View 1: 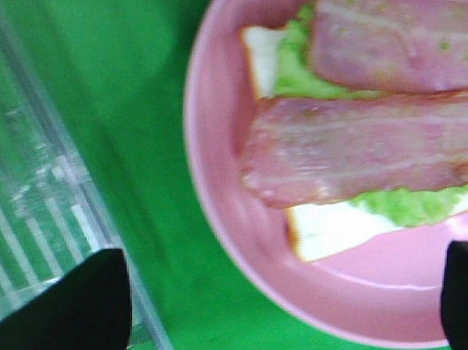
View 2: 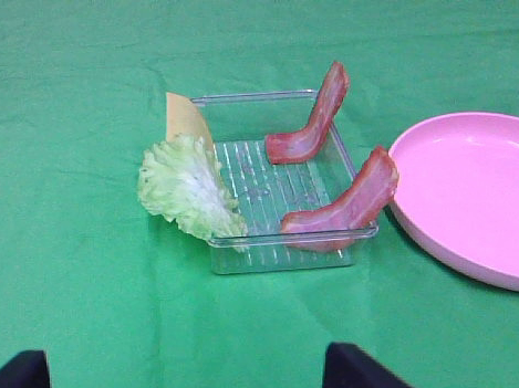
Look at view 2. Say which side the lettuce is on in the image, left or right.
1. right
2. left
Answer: 2.
